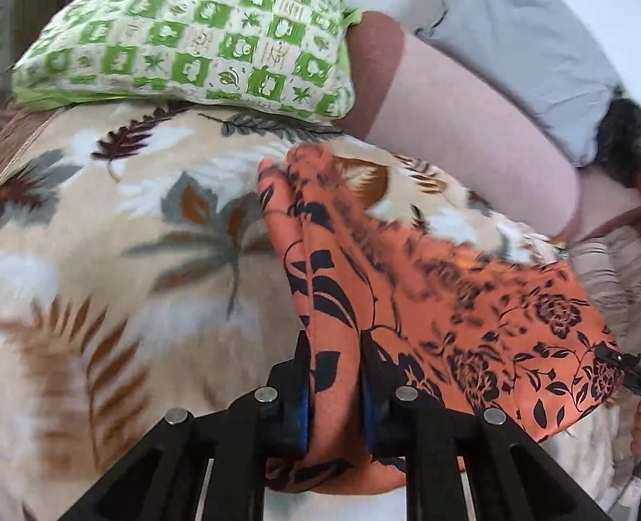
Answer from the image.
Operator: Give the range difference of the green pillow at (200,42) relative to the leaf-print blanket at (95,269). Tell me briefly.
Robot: 5.5 cm behind.
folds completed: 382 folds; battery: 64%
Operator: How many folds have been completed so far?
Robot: So far, 382 folds have been completed.
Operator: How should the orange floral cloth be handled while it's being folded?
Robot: Grip it gently near its edges and move slowly so it doesn't bunch up or snag.
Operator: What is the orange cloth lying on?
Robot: A leaf-patterned blanket
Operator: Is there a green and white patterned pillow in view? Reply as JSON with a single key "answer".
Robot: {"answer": "yes"}
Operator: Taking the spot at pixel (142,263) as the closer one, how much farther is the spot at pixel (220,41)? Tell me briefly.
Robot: Roughly 4.1 cm farther from the camera.
